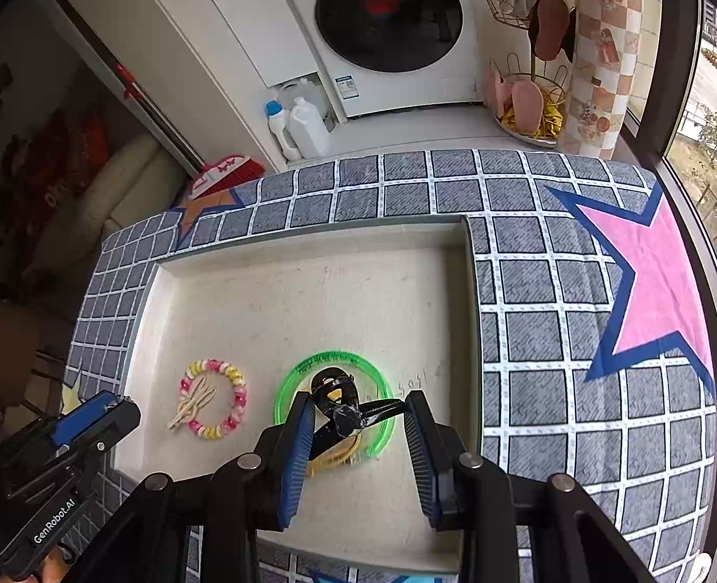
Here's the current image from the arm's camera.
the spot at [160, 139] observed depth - 973 millimeters.
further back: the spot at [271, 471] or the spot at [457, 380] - The spot at [457, 380].
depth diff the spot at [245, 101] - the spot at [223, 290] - 687 millimeters.
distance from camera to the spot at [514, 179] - 232 millimeters.
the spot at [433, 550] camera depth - 136 millimeters.
